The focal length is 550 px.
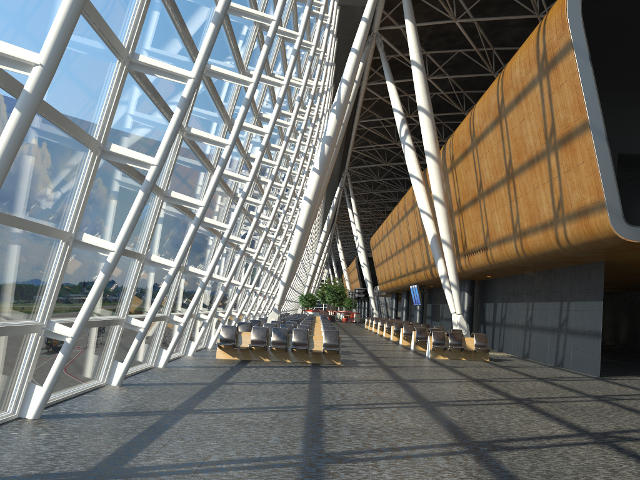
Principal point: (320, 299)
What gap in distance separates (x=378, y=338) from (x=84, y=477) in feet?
78.9

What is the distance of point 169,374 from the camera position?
427 inches

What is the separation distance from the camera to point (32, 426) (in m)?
6.12

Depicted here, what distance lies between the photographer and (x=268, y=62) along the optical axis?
13.9 m

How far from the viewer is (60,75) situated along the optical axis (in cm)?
543

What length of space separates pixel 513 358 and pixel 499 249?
170 inches

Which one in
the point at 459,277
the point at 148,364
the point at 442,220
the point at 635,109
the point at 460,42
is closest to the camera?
the point at 148,364

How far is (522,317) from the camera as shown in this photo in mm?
20013

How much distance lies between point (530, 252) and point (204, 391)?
10.1m

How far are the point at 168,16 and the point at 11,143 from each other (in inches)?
180

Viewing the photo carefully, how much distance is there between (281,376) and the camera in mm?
11394

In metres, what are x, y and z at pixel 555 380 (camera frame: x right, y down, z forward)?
(5.55, 1.91, 13.01)

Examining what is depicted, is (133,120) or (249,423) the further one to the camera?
(133,120)

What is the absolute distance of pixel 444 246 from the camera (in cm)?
2164

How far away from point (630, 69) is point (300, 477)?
15453 mm

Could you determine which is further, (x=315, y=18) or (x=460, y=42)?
(x=460, y=42)

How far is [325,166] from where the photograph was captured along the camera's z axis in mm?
20988

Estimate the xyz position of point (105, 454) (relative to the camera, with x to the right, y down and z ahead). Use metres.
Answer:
(-2.02, 1.45, 5.19)

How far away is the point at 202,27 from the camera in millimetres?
8834

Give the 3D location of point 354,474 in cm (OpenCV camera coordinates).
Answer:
(31, 157, 495)

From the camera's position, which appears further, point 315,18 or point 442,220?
point 442,220

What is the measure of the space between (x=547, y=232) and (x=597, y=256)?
1356 millimetres

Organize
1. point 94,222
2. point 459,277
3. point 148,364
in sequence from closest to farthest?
1. point 94,222
2. point 148,364
3. point 459,277
